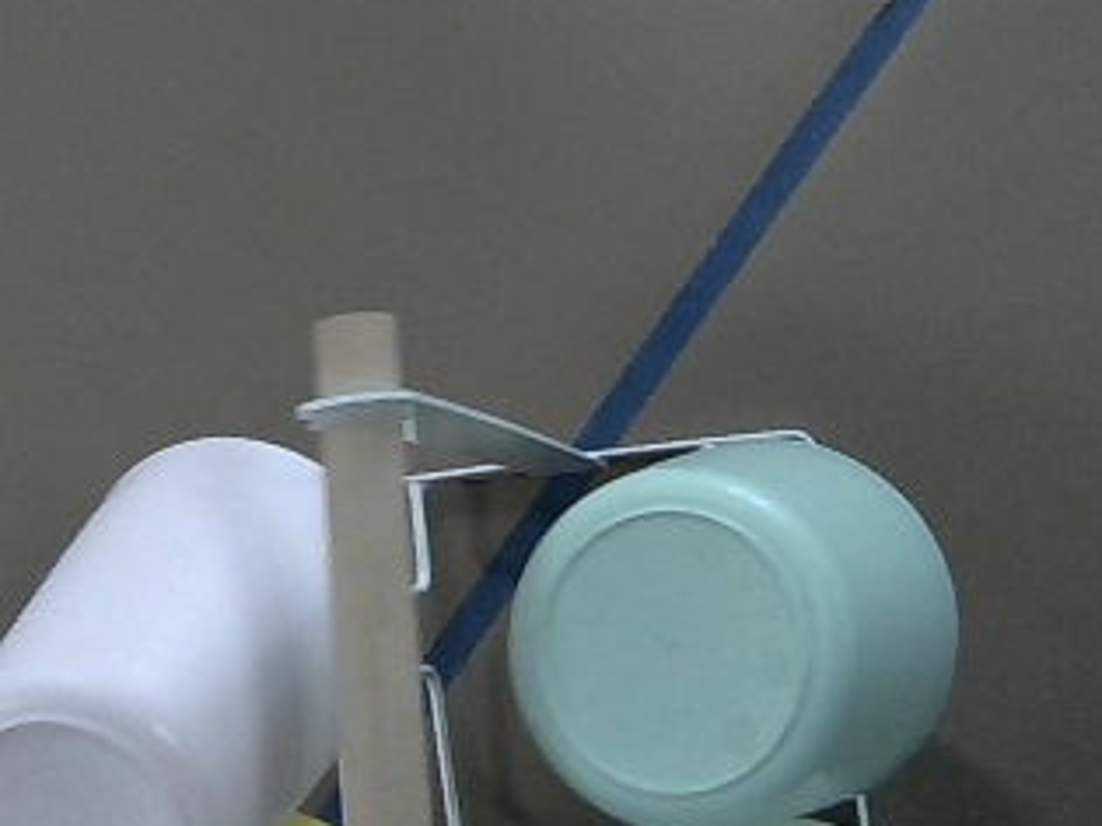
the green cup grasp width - 79 millimeters
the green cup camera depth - 257 millimeters
